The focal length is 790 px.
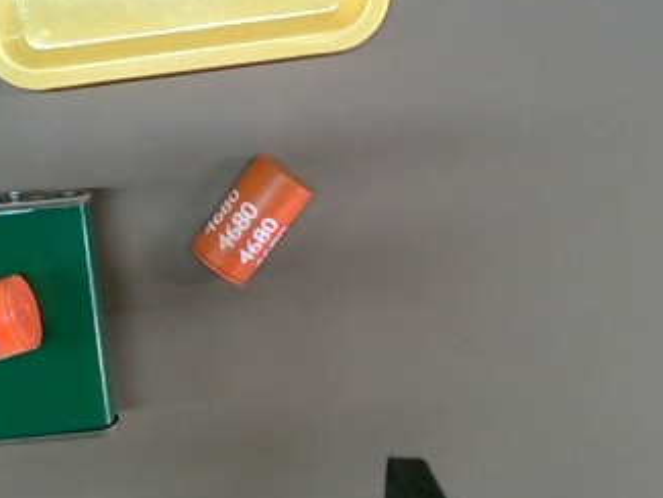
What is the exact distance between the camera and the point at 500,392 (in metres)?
0.627

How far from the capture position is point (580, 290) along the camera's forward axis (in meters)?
0.613

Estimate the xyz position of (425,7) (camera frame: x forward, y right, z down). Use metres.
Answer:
(0.535, 0.062, -0.163)

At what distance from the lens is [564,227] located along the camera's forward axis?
0.597 meters

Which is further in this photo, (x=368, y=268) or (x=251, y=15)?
(x=368, y=268)

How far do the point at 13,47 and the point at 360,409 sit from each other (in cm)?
36.0

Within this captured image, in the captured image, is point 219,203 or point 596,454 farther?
point 596,454

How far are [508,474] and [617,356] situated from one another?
12.2cm

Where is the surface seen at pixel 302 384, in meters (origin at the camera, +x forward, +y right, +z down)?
(0.598, -0.023, 0.100)

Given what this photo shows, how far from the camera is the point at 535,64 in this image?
0.559 m

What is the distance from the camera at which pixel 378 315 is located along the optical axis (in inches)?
23.34

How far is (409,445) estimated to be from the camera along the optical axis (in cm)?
62.7

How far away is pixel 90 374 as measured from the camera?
0.502 metres

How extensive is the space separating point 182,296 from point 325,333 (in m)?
0.108

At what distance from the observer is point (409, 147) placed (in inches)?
22.08

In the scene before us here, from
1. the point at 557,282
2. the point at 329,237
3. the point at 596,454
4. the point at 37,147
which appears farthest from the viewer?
the point at 596,454

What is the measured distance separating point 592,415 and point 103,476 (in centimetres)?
37.5

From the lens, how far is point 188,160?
53.7 cm

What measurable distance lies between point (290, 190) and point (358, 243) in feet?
0.257

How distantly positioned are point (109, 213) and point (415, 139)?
220 millimetres

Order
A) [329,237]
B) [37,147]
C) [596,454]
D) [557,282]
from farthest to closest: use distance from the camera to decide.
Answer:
[596,454], [557,282], [329,237], [37,147]

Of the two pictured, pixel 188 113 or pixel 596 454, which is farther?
pixel 596 454

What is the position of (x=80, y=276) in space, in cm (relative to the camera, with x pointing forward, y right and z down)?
(48.3, -15.8, 1.8)
